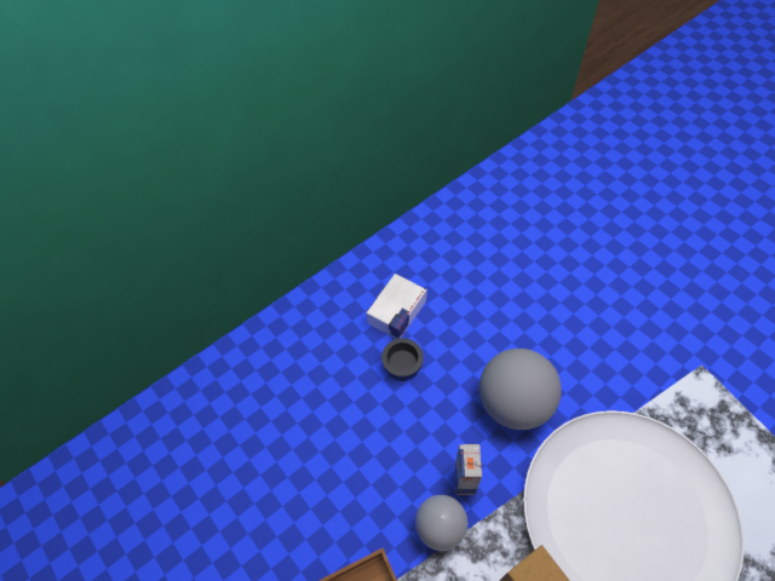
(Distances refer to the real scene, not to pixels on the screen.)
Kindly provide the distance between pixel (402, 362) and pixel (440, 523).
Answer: 15cm
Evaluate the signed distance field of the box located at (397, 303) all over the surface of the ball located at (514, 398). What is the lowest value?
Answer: 9cm
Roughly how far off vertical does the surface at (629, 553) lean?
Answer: 90°
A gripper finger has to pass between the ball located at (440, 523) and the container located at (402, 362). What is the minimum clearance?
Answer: 11cm
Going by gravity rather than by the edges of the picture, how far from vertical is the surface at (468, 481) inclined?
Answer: 2°
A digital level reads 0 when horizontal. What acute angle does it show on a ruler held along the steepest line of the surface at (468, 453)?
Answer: 0°
